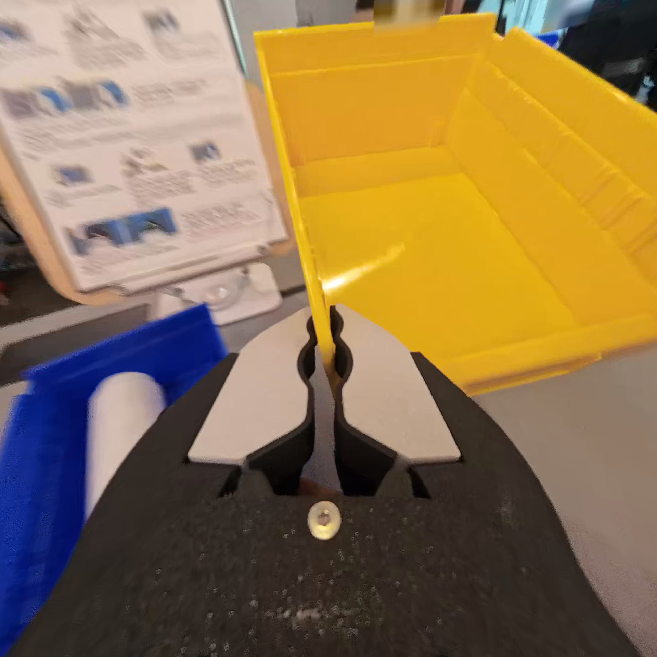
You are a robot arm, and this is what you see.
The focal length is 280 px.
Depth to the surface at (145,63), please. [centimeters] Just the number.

33.8

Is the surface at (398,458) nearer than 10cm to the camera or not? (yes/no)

Yes

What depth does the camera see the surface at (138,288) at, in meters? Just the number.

0.363

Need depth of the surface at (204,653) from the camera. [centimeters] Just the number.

3.6

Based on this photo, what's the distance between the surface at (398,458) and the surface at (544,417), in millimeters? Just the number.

361

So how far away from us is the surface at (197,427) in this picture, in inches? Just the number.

2.7

